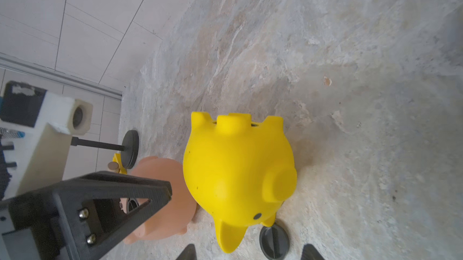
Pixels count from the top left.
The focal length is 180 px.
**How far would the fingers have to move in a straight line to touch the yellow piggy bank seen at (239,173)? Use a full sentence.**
The distance separating the yellow piggy bank seen at (239,173) from the fingertips is 2.1 inches.

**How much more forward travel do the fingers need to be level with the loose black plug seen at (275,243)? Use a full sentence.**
Looking down the gripper's axis, the fingertips are behind the loose black plug seen at (275,243) by 2.9 inches.

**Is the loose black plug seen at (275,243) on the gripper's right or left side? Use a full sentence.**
To grasp the loose black plug seen at (275,243), the jaws have to slide right.

